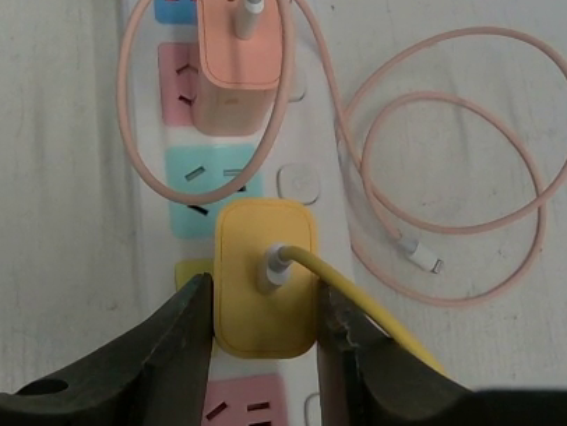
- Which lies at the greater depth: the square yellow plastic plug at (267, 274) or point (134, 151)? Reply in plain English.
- Out of the square yellow plastic plug at (267, 274) and point (134, 151), the one further from the camera is point (134, 151).
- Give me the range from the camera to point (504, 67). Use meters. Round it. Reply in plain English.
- The camera is separated from point (504, 67) by 0.28 m.
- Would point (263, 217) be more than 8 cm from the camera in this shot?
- Yes
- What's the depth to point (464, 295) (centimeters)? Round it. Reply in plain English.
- The distance between the lens and point (464, 295) is 24 cm.
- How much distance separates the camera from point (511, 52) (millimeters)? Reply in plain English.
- The estimated depth of point (511, 52) from the camera is 281 mm.
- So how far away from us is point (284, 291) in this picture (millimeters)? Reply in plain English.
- Point (284, 291) appears at a camera distance of 142 mm.
